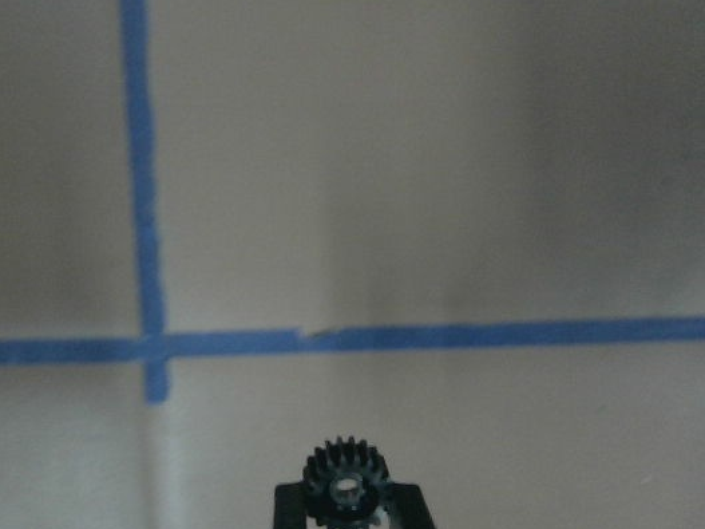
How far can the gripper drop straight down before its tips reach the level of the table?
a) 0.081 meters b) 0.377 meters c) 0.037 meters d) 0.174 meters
a)
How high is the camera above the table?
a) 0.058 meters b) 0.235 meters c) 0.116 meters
b)
